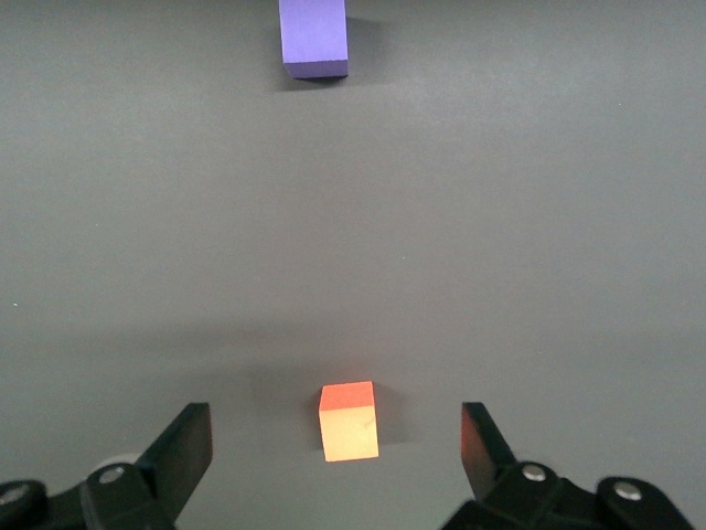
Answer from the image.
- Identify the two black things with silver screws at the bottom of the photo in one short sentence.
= They are the fingers of a gripper.
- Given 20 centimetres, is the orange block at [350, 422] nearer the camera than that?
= No.
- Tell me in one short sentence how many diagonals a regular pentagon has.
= A regular pentagon has five diagonals.
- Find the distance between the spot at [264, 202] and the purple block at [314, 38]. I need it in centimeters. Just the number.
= 17.8
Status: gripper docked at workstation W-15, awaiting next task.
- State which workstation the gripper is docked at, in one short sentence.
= The gripper is docked at workstation W-15.
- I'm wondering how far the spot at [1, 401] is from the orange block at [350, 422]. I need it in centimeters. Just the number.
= 43.7
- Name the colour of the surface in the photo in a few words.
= Plain grey.
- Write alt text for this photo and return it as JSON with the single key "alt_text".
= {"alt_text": "Two coloured blocks on a plain surface, with the black fingers of a gripper at the bottom edge."}
